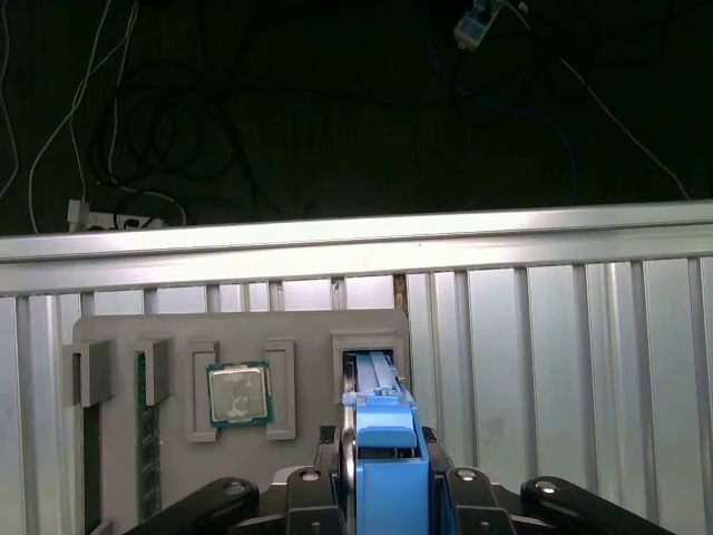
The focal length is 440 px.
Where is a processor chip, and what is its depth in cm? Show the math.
Location: (236, 392)
Edges: (209, 397), (270, 391)
Size in the image = sqrt((270 - 209)**2 + (397 - 391)**2) = 61 px
Actual size ~ 3.6 cm
Depth = focal length * actual size / size in the image = 440 * 3.6 / 61 = 26.0 cm
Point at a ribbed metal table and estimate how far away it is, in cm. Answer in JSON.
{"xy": [557, 336], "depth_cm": 28.9}
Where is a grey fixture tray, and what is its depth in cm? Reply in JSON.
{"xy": [302, 328], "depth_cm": 27.3}
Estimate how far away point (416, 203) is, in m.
1.119
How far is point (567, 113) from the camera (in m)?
1.140
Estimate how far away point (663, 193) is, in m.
1.154
